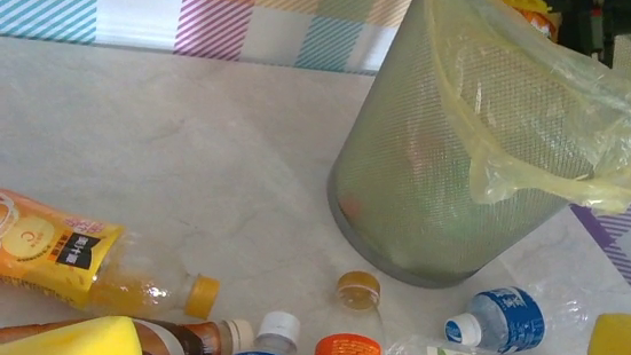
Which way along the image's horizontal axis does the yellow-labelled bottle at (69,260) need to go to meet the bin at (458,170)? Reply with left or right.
Right
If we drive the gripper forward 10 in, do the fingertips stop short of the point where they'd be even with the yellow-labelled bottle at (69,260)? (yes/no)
No
